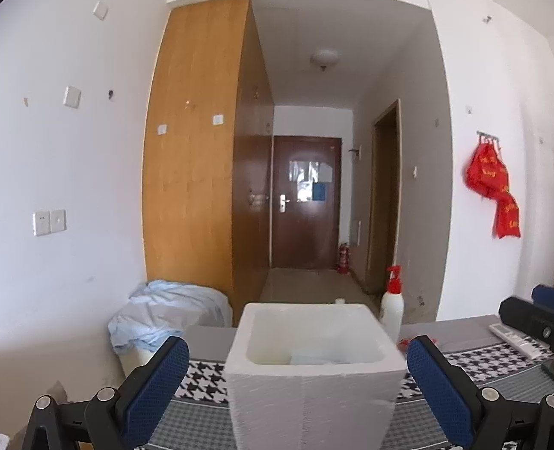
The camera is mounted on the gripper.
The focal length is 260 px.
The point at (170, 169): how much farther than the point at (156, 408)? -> Roughly 4.6 feet farther from the camera.
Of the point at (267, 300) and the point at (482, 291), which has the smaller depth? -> The point at (482, 291) is closer.
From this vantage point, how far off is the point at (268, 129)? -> It's about 10.9 feet away.
